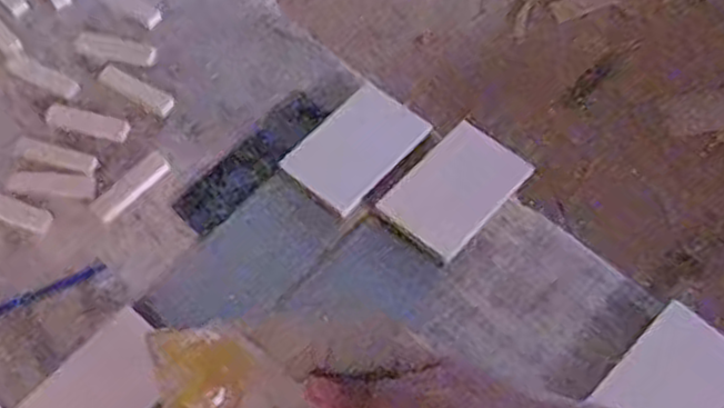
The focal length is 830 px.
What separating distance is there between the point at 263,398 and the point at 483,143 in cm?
33.2

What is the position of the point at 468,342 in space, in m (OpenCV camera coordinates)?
(0.094, 0.124, 0.747)

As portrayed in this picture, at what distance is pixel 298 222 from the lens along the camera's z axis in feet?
2.601

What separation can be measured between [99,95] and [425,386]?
466 millimetres

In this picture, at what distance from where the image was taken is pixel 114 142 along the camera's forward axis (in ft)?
2.790

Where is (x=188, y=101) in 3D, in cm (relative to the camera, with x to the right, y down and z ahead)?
(-18.6, -10.9, 87.9)

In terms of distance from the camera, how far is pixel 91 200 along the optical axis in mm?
813

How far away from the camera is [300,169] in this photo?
824 millimetres

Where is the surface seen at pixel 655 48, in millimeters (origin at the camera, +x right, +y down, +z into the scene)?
(266, -141, 779)

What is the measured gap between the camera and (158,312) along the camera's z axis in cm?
75.5

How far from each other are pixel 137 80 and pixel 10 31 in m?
0.171

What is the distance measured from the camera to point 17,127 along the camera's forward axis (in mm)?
860

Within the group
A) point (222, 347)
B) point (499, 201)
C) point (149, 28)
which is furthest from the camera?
point (149, 28)

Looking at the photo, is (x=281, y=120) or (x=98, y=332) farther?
(x=281, y=120)

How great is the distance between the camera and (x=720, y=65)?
2.386 feet

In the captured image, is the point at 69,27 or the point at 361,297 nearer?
the point at 361,297

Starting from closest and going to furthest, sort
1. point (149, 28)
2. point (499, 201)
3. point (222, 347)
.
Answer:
point (222, 347)
point (499, 201)
point (149, 28)

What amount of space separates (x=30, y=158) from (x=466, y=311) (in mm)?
469

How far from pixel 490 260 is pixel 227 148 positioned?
28.5 cm

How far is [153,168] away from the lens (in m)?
0.834

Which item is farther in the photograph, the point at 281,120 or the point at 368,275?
the point at 281,120

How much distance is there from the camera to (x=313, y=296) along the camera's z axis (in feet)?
2.488

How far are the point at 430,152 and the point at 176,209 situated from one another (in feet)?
0.843
